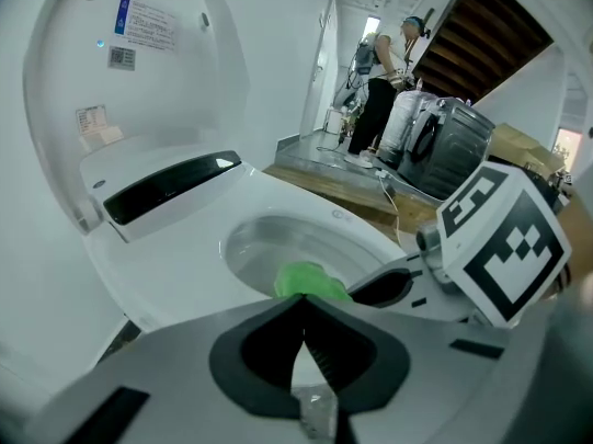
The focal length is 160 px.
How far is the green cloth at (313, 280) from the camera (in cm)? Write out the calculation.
Real size ≈ 6.2 cm
Endpoints: (277, 278), (341, 282)
Size in pixels = √((341 - 277)² + (282 - 278)²) = 64 px
Distance = focal length × real size / size in pixels = 160 × 6.2 / 64 = 15.5 cm
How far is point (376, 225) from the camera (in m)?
1.067
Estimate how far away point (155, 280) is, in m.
0.138
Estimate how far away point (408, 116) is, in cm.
165.0
